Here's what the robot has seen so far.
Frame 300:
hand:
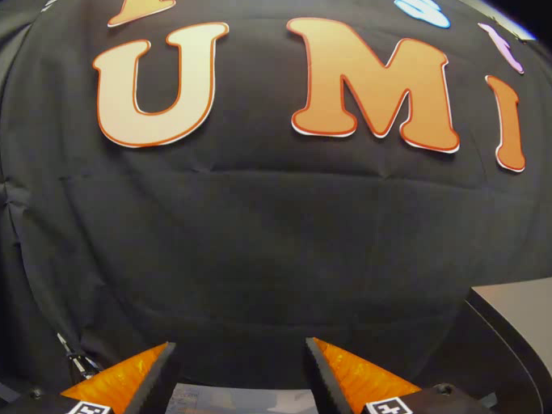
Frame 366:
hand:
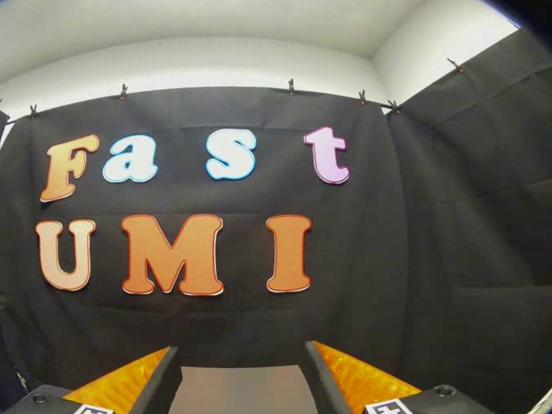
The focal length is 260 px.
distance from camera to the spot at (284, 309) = 87.2 cm.
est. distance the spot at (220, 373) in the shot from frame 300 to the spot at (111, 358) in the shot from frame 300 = 34.6 cm.
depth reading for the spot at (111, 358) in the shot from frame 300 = 55.8 cm.
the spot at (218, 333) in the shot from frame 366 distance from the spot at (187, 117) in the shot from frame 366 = 102.0 cm.
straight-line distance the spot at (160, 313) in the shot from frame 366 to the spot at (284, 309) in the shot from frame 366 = 44.1 cm.
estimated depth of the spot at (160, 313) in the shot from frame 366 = 78.0 cm.
